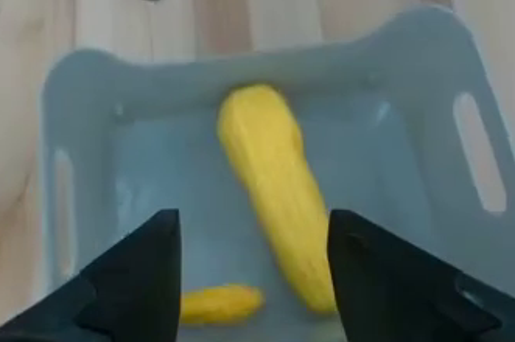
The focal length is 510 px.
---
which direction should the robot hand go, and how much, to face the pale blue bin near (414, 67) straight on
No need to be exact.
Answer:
right: 98 millimetres, then up: 5 millimetres
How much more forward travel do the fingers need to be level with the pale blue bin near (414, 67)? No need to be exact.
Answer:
169 millimetres
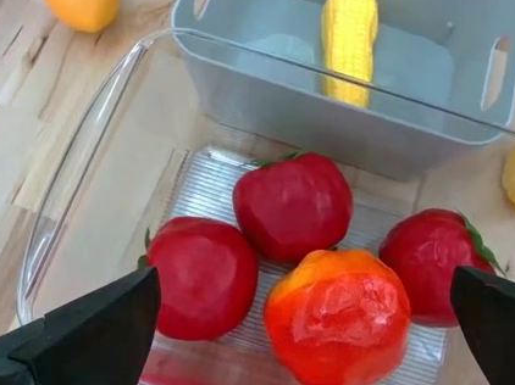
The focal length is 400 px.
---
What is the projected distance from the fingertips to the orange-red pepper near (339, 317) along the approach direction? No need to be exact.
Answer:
60 millimetres
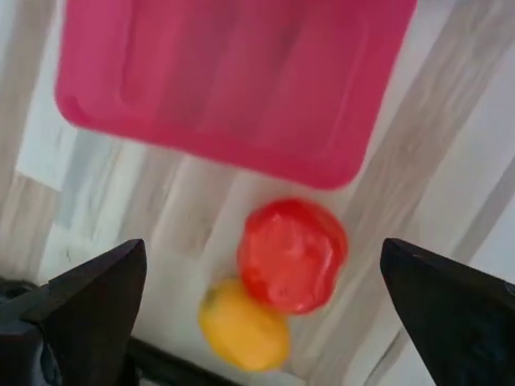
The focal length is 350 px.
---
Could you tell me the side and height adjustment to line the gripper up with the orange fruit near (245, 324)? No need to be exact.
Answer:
left: 1 millimetre, then down: 118 millimetres
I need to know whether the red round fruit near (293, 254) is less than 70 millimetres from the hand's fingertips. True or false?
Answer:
false
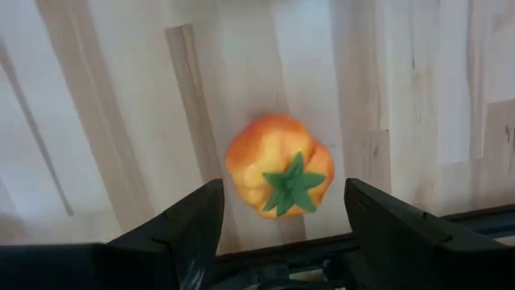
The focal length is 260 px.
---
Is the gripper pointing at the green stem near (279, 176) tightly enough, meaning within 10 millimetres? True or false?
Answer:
false
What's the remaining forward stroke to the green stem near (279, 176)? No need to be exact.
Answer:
64 millimetres
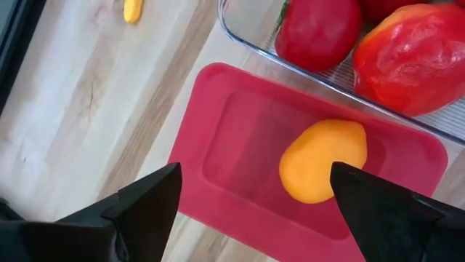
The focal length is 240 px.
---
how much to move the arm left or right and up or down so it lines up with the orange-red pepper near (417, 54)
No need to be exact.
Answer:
right: 104 millimetres, then up: 52 millimetres
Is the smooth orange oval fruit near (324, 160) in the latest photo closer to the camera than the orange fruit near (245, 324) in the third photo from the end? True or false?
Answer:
true
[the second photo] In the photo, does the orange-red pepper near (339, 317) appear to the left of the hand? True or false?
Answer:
false
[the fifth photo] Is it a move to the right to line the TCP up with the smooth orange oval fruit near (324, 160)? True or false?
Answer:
true
